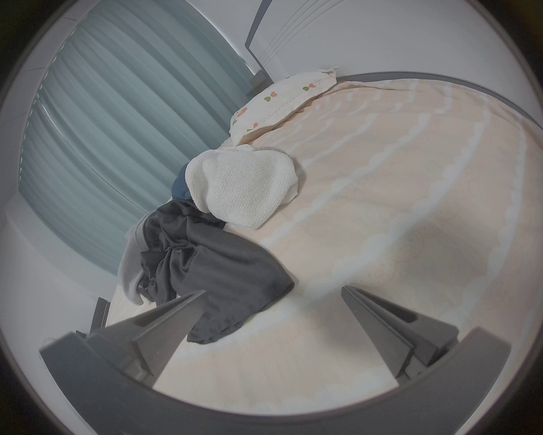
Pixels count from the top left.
measured depth of the spot at (167, 222) ... 8.4 inches
nearest pick (the spot at (222, 317), the spot at (397, 283)) ... the spot at (397, 283)
the spot at (329, 329) distance from lens ... 3.3 inches
depth of the spot at (224, 286) ... 5.7 inches
distance camera to the spot at (164, 173) ... 45.5 inches
